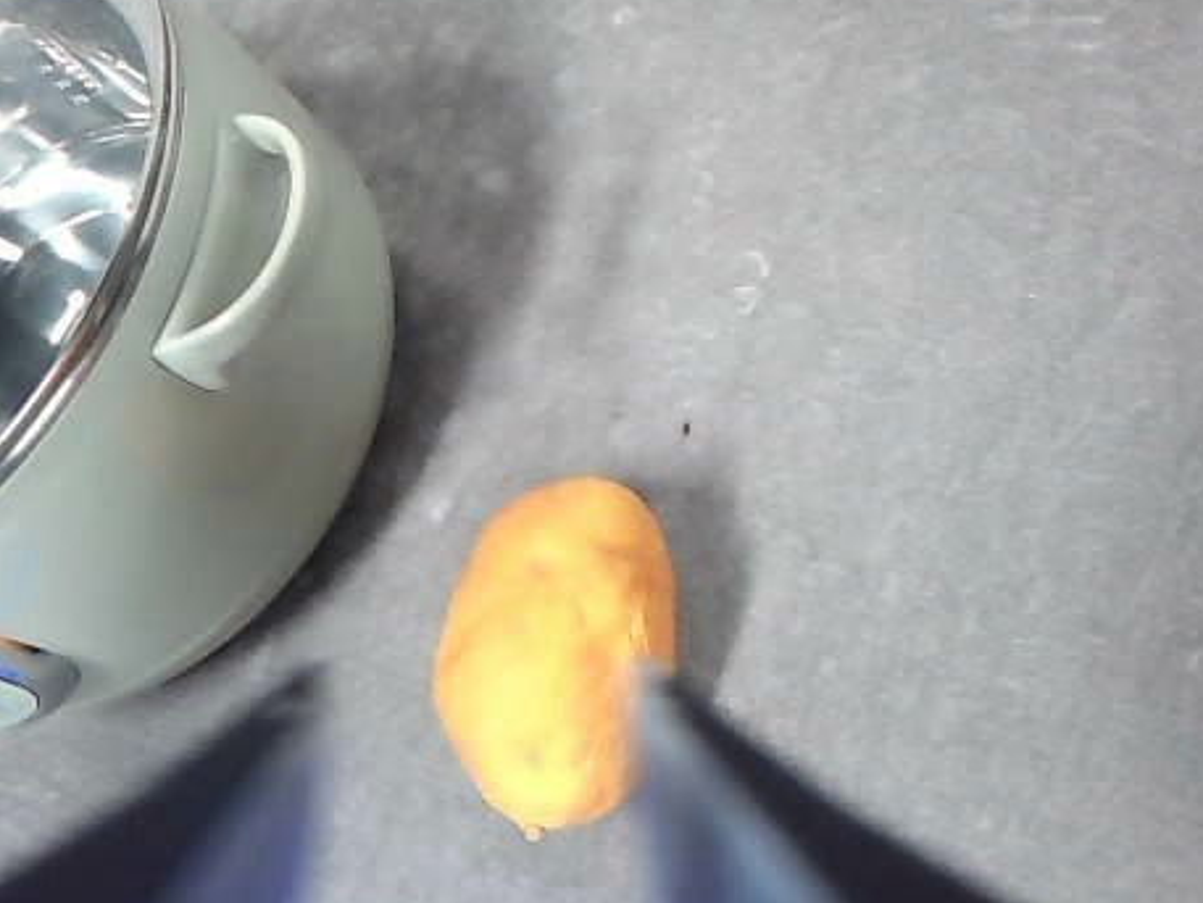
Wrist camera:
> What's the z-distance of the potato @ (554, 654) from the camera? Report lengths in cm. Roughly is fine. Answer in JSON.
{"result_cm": 29}
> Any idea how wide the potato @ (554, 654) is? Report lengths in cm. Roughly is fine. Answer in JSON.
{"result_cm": 5}
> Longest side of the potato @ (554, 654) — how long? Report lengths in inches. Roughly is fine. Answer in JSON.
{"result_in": 4}
